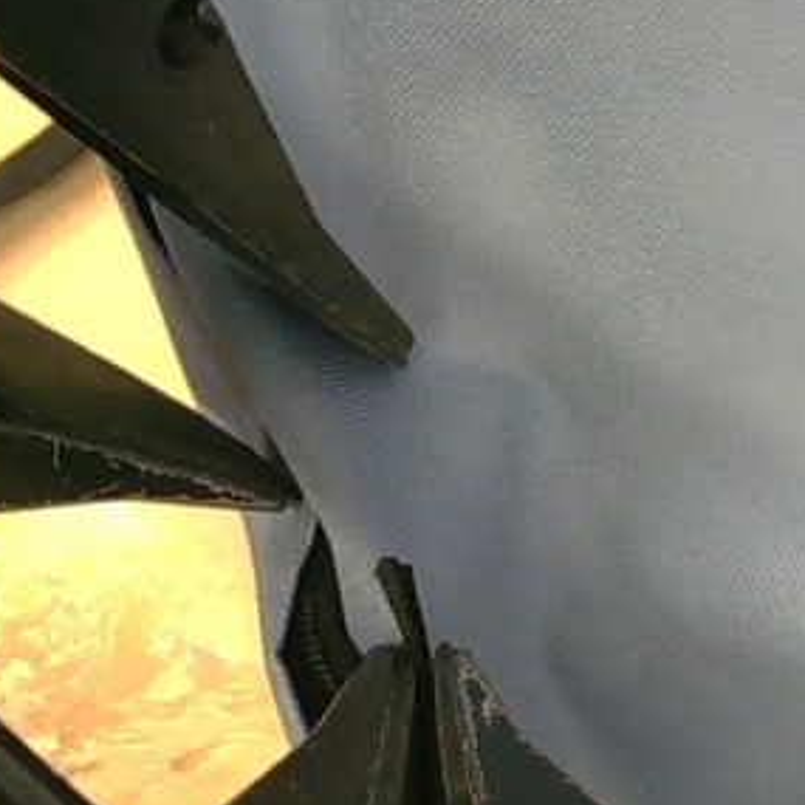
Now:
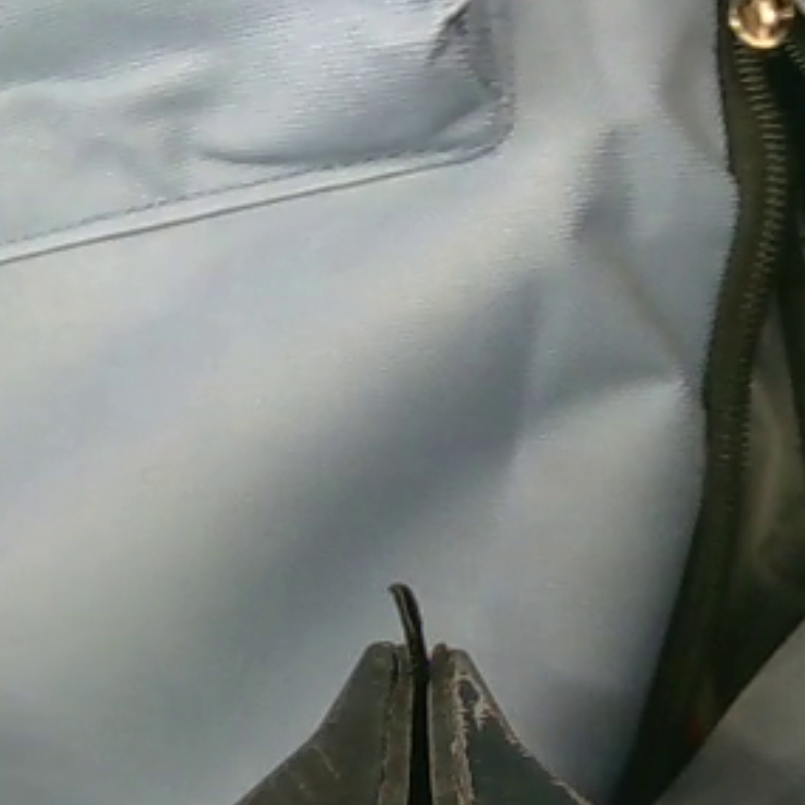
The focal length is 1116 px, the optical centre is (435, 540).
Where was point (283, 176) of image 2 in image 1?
out of view
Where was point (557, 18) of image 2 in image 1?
out of view
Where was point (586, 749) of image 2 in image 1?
out of view
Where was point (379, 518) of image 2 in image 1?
out of view
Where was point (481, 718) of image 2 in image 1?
on the gripper
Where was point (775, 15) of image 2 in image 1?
out of view
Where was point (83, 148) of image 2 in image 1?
out of view
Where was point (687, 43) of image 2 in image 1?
out of view
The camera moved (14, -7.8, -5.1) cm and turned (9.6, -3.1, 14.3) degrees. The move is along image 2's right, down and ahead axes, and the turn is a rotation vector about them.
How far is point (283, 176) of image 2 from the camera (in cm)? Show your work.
In image 1: out of view, so can't triangulate
Depth ≈ 18.0 cm
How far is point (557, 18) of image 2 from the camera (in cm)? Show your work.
In image 1: out of view, so can't triangulate
Depth ≈ 16.6 cm
